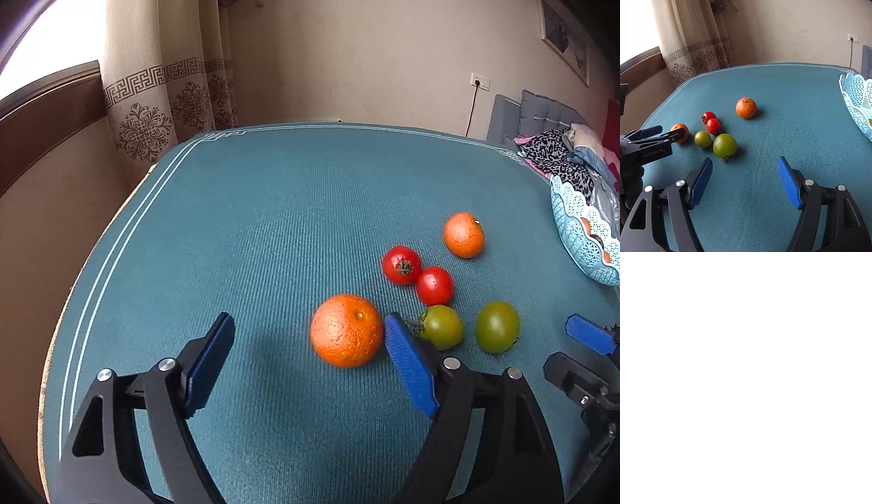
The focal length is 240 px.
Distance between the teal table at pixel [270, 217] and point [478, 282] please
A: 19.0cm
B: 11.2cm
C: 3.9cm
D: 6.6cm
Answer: A
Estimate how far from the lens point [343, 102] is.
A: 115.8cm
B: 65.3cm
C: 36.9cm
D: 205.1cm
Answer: A
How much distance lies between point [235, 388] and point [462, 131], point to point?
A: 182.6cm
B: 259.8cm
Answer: A
